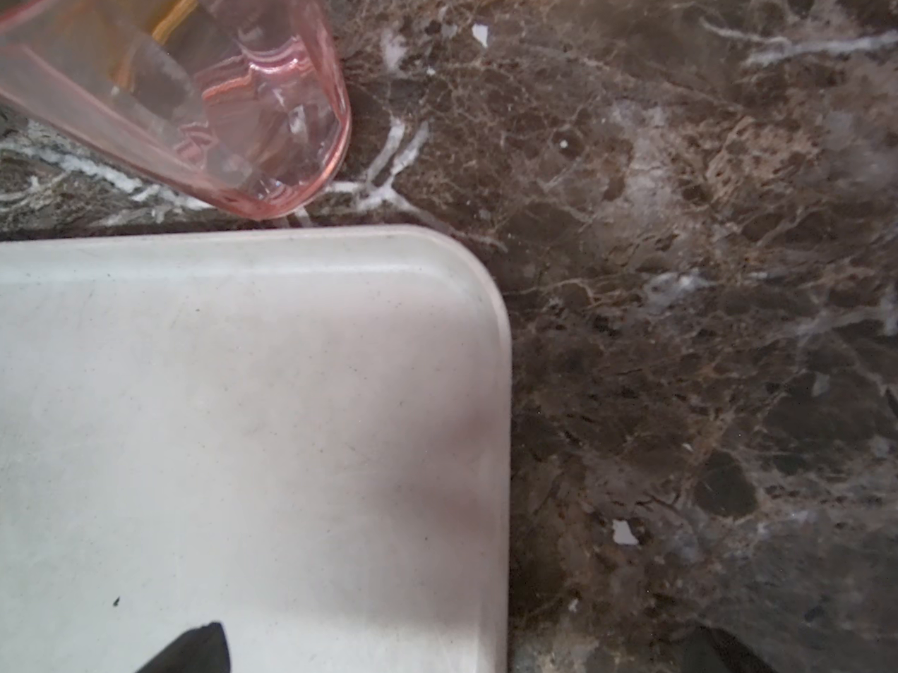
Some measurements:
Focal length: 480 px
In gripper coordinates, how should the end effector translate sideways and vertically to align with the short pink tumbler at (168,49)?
56 mm left and 101 mm up

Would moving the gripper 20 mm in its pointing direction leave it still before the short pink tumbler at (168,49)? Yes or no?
yes

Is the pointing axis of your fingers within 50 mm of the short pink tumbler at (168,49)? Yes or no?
no

